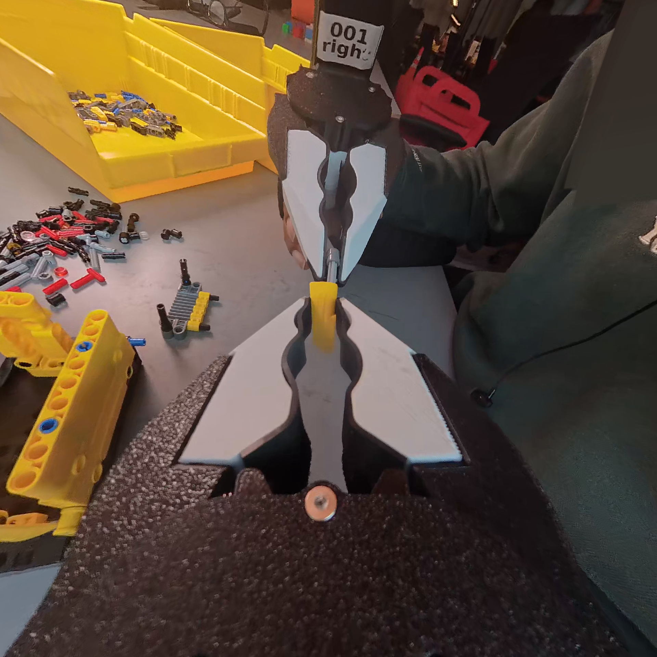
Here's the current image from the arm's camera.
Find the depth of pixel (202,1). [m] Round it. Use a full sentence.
Relative to the camera, pixel (202,1) sits at a depth of 0.69 meters.
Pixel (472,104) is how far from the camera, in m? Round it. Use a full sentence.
Looking through the camera, pixel (472,104) is about 0.87 meters away.
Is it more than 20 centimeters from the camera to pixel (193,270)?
yes
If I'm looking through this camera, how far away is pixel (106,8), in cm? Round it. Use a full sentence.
Pixel (106,8) appears at a camera distance of 37 centimeters.
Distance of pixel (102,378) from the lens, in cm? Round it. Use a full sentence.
From the viewpoint of this photo, pixel (102,378) is 12 centimeters away.
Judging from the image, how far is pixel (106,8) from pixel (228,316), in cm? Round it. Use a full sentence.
The distance from pixel (106,8) to pixel (228,316) is 49 centimeters.
